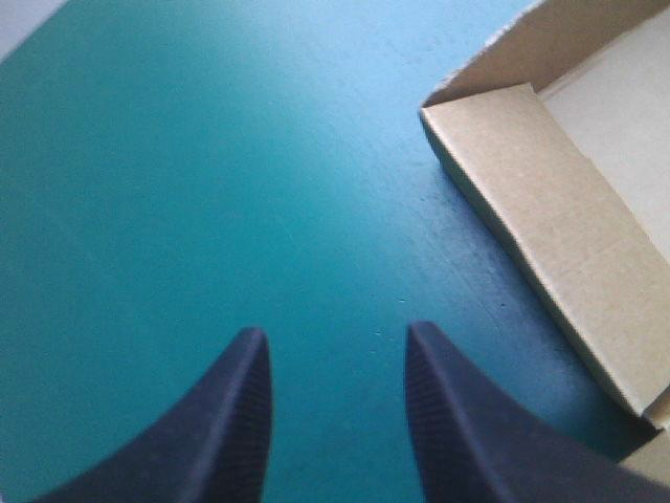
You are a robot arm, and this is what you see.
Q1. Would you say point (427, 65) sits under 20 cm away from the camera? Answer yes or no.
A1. no

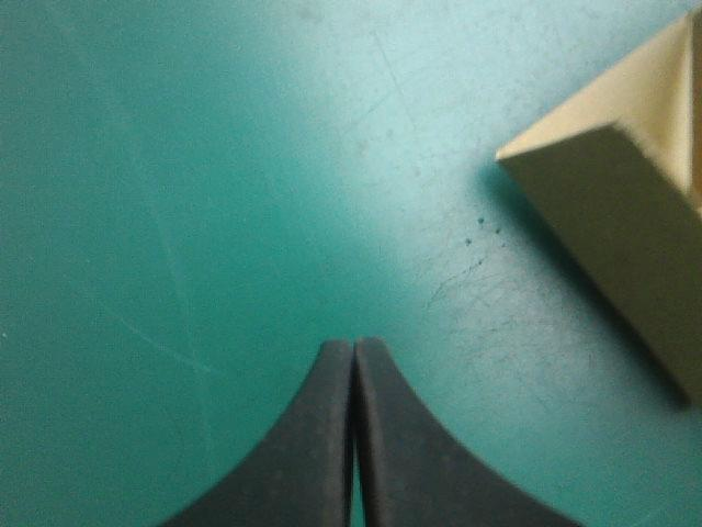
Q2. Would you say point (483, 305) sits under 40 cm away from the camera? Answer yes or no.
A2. yes

